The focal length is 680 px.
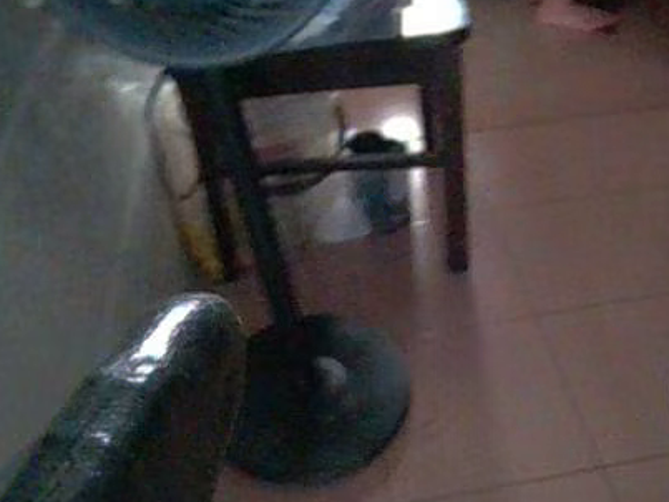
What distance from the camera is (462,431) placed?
2.870ft

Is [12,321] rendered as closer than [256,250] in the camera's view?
Yes

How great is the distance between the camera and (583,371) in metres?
0.910

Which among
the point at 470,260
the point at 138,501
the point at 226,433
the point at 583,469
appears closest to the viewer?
the point at 138,501

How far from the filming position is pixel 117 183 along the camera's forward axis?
2.835 ft

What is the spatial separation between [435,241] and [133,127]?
50.5 centimetres

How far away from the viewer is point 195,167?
3.516 ft

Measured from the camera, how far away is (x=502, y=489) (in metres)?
0.811

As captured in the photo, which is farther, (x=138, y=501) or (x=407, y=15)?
(x=407, y=15)

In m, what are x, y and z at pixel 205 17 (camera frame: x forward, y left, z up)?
(0.501, 0.090, 0.164)

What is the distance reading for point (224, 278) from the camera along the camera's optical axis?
1.121 meters

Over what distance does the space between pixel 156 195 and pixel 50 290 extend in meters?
0.392

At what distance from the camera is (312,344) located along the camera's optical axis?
3.214ft

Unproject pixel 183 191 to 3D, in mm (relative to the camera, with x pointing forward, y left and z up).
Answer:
(1059, 226, 87)

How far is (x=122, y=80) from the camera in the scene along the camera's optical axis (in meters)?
0.939

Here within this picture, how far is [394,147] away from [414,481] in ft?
1.813

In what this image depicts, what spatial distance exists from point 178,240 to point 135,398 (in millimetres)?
1031

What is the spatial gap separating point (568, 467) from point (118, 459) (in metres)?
0.856

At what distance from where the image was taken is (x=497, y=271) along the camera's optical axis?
1.074 metres

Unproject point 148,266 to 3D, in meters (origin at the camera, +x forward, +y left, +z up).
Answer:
(0.920, 0.243, -0.023)

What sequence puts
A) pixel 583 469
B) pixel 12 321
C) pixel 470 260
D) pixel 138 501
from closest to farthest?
pixel 138 501 < pixel 12 321 < pixel 583 469 < pixel 470 260

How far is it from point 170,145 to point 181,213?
10.4 cm

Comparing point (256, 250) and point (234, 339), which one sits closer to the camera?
point (234, 339)
